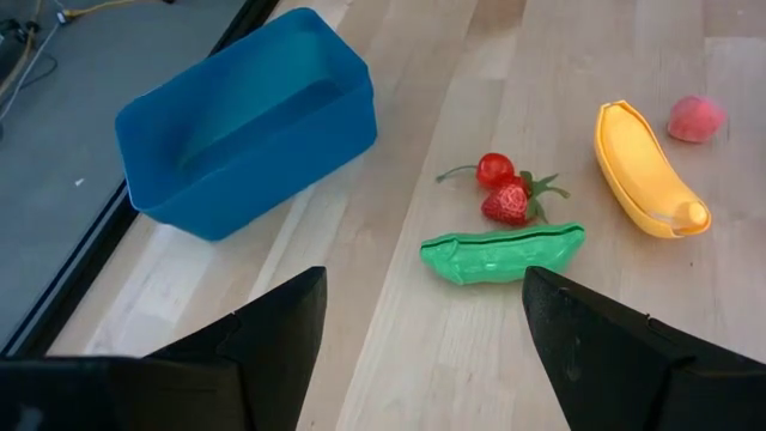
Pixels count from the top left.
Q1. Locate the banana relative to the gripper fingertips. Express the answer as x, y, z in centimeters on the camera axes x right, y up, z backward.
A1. (13.8, 2.8, -9.8)

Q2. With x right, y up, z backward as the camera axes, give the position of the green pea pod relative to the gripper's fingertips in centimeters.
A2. (3.9, -0.3, -11.4)

